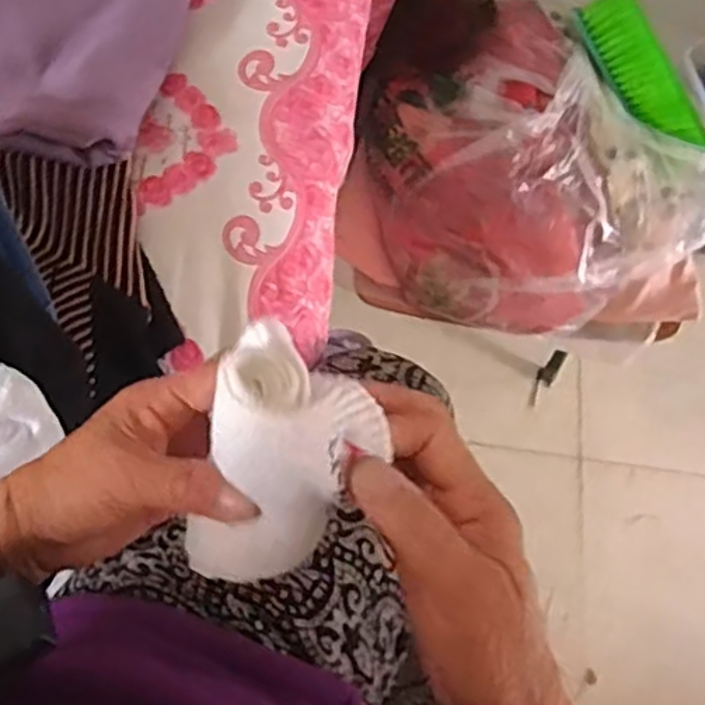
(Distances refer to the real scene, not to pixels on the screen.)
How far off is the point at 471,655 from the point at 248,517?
0.094m

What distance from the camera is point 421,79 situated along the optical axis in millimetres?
865

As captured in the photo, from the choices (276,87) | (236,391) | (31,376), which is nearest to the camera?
(236,391)

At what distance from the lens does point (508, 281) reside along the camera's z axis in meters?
0.866

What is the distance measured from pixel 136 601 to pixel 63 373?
0.467ft

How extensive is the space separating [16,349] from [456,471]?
0.947ft

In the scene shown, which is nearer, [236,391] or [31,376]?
[236,391]

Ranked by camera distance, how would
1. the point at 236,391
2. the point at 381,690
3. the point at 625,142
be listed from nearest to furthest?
the point at 236,391 < the point at 381,690 < the point at 625,142

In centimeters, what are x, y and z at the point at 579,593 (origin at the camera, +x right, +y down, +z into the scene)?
(31.9, 34.0, 133.1)

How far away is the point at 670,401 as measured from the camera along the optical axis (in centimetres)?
137.6

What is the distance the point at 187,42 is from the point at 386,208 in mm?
315

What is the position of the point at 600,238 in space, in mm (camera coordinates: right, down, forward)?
(246, -122, 855)

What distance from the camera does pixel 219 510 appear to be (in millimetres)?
337

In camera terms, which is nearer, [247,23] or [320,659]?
[320,659]

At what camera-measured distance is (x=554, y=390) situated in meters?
1.353

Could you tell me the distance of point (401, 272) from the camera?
2.869 feet

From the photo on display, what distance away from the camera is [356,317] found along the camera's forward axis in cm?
131.2

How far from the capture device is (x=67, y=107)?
1.814 feet

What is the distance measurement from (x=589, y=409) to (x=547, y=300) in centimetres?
51.6

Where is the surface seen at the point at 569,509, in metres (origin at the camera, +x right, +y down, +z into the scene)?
(0.317, 0.225, 1.352)

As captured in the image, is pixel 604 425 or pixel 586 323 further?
pixel 604 425

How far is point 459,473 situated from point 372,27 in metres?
0.638

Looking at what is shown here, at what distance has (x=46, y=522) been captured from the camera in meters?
0.341
